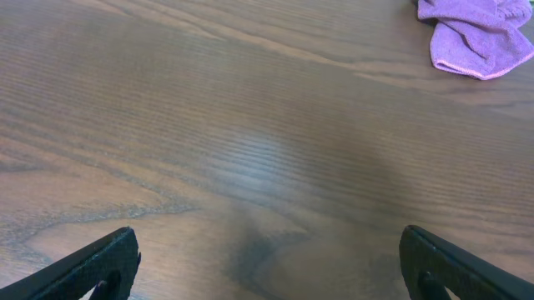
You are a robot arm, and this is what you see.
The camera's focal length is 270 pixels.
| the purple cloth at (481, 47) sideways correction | Right 255 mm |
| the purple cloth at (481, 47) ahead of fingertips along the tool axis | 270 mm |
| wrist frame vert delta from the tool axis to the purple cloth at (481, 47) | Up 49 mm |
